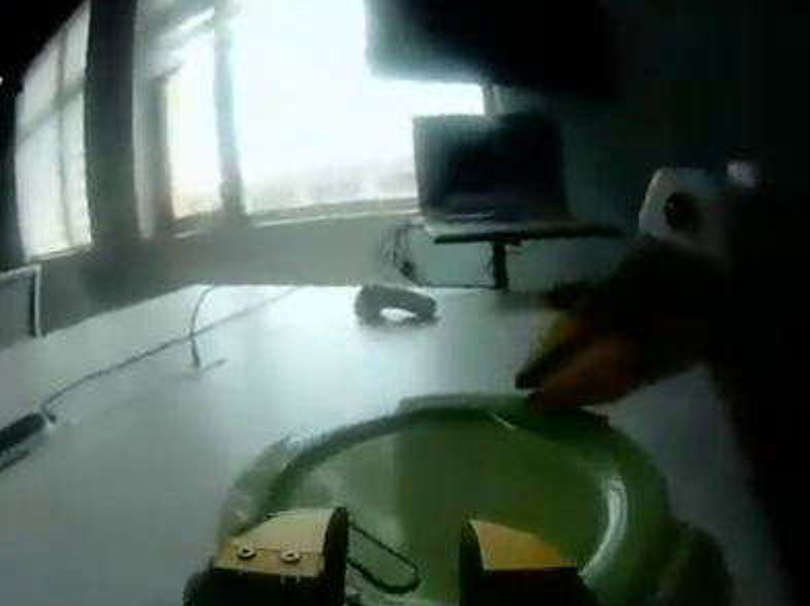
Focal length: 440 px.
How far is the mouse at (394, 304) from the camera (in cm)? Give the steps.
True size ≈ 13.0 cm
Endpoints: (355, 304), (437, 304)
Apparent size = 437 - 355 = 82 px
Depth = focal length × true size / apparent size = 440 × 13.0 / 82 = 69.8 cm
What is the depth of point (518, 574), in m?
0.080
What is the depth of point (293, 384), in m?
0.452
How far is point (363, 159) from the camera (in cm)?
143.6
